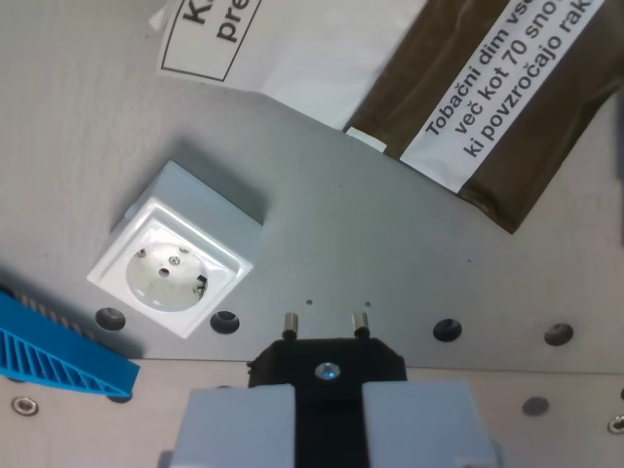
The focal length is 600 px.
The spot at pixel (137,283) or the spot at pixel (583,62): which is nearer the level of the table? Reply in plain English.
Of the spot at pixel (137,283) and the spot at pixel (583,62), the spot at pixel (583,62) is lower.

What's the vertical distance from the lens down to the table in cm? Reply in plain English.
The camera is 30.1 centimeters above the table.

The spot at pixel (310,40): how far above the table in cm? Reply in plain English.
The spot at pixel (310,40) is 1.5 centimeters above the table.

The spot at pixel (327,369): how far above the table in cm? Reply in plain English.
Measured up from the table, the spot at pixel (327,369) is at 20.7 centimeters.

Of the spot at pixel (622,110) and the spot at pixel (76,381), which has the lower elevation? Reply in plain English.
Of the spot at pixel (622,110) and the spot at pixel (76,381), the spot at pixel (622,110) is lower.

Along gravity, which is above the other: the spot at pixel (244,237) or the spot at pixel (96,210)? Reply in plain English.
Of the spot at pixel (244,237) and the spot at pixel (96,210), the spot at pixel (244,237) is higher.

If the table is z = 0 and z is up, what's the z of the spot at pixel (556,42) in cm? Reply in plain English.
The spot at pixel (556,42) is 1.9 centimeters above the table.

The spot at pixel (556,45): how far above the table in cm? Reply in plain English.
Measured up from the table, the spot at pixel (556,45) is at 1.9 centimeters.

